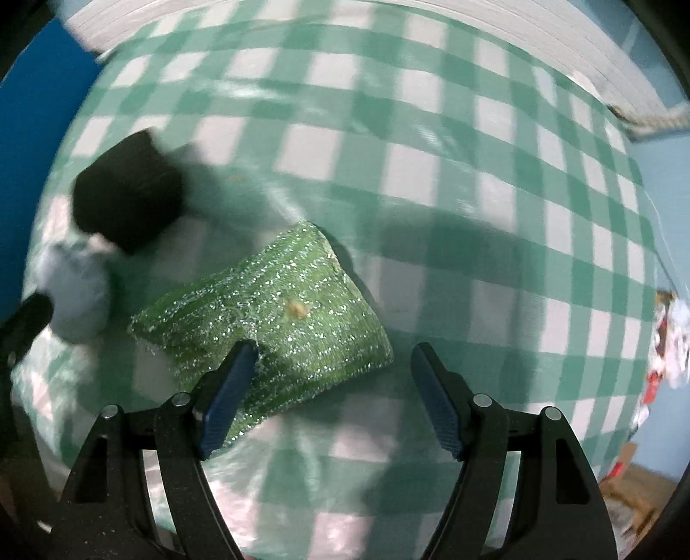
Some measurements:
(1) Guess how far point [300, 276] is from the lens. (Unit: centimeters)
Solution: 11.4 cm
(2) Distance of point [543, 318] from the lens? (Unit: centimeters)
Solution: 11.6 cm
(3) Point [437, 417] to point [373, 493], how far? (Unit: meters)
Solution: 0.068 m
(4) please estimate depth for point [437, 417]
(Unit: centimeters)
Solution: 7.8 cm
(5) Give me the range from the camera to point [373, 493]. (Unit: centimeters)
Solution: 10.2 cm
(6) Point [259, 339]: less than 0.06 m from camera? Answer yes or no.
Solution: No
